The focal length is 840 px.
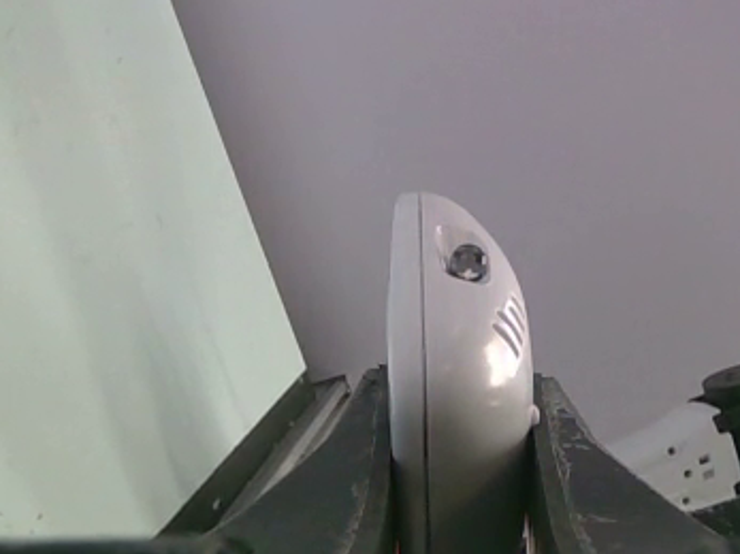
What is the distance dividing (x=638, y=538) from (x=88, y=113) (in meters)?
0.561

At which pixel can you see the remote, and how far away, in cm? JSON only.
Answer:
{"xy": [455, 329], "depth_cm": 10.7}

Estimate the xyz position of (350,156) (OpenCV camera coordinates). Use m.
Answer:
(-0.017, -0.117, 0.817)

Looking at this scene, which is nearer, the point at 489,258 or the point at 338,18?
the point at 489,258

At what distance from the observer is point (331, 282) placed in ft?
2.786

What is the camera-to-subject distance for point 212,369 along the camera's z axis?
2.091ft

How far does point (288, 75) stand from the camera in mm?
815

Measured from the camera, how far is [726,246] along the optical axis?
74.9cm

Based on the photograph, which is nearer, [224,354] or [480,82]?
[224,354]

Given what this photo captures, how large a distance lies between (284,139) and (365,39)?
0.125m

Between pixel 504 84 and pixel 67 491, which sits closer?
pixel 67 491

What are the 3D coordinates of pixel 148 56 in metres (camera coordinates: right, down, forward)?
(-0.174, -0.175, 0.686)

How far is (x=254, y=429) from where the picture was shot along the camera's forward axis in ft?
2.219

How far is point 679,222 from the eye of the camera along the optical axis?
75.5 cm

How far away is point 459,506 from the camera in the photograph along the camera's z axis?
108mm

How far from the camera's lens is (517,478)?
0.365 feet

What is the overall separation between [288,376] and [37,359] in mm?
327

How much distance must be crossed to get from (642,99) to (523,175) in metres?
0.131
